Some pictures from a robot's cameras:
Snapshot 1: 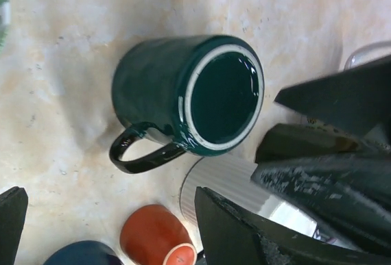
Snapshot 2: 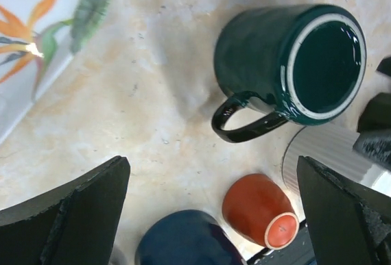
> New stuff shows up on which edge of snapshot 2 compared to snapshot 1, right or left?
left
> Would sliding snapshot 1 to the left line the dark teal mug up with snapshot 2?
no
